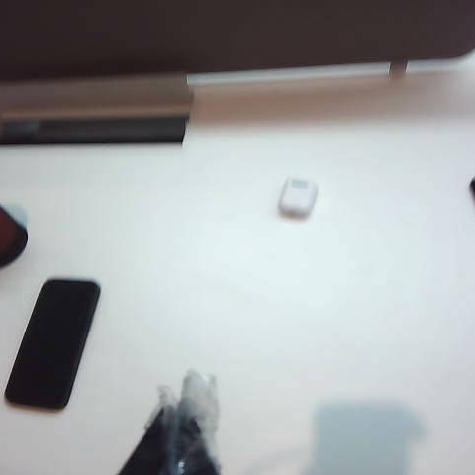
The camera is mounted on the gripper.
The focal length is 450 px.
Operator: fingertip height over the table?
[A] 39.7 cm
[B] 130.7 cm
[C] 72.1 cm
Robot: A
